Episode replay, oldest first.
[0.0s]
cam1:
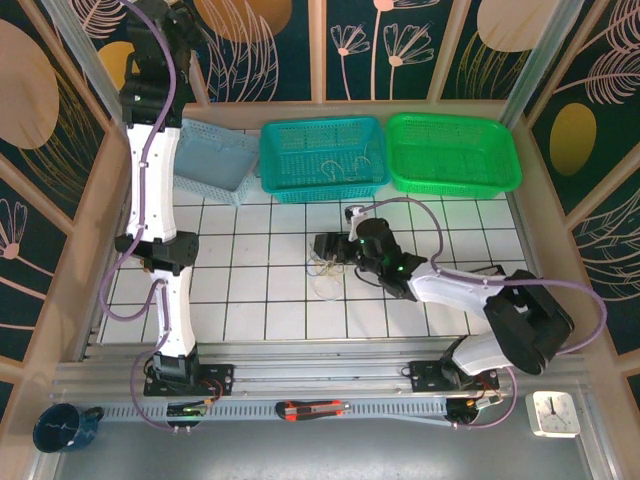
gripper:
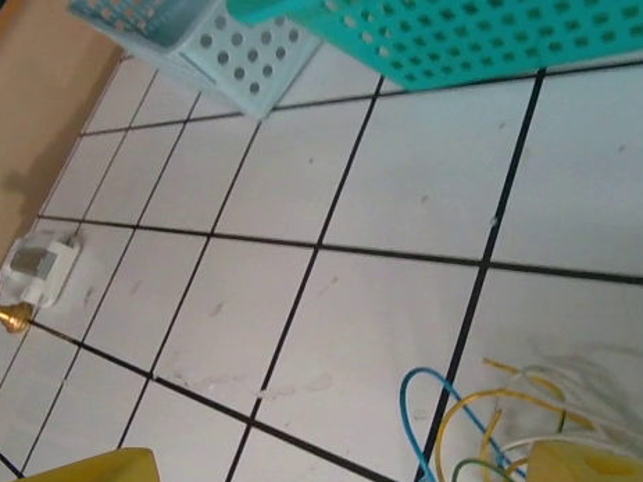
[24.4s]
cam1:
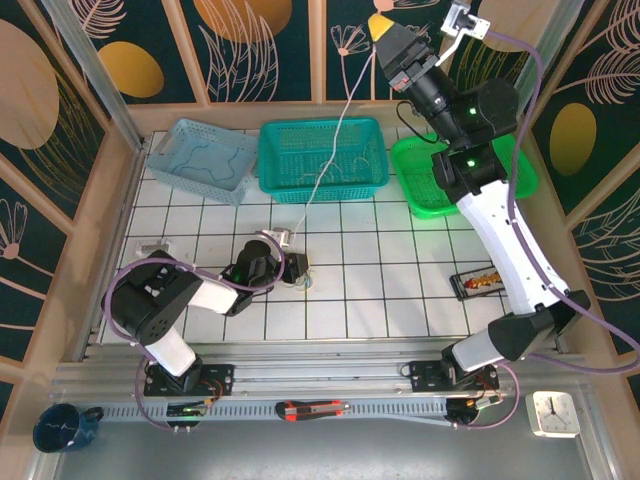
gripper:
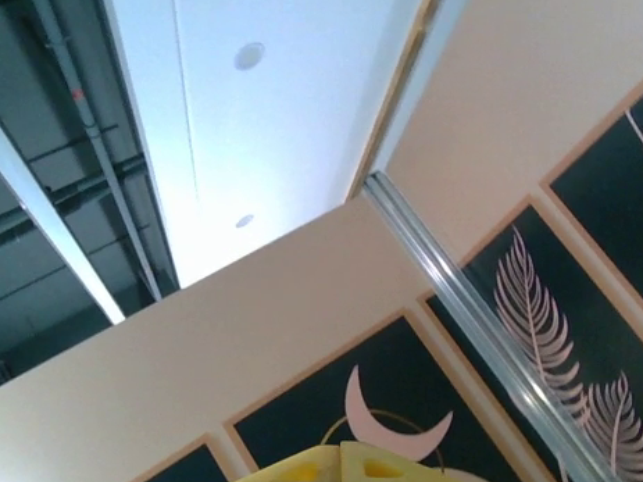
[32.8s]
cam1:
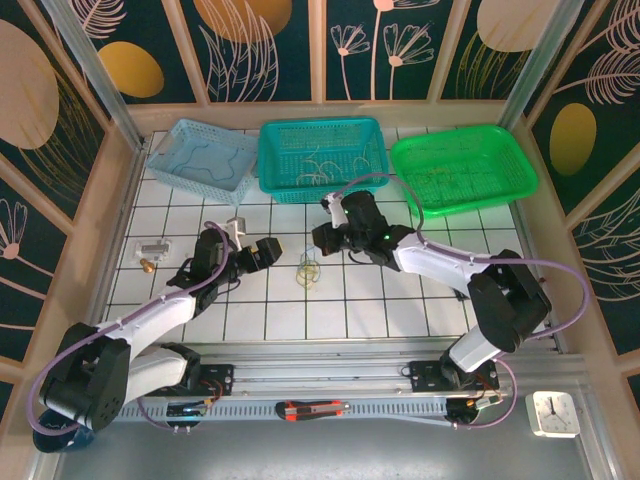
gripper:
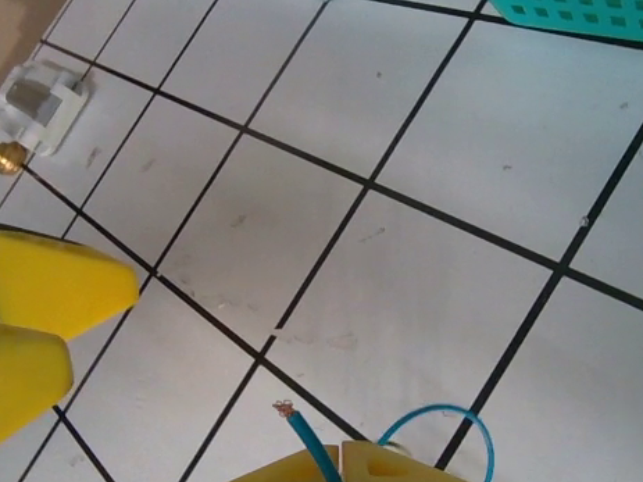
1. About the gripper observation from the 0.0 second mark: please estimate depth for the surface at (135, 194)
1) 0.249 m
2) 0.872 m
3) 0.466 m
3)
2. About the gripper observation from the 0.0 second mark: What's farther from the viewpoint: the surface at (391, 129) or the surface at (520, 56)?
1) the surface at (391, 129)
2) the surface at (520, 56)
1)
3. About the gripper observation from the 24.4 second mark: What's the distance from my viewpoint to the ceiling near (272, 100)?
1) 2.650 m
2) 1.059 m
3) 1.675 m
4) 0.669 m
1)
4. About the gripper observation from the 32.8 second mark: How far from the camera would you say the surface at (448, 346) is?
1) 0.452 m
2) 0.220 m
2)
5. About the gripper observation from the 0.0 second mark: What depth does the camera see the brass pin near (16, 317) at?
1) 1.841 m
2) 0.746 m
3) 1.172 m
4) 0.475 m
4)
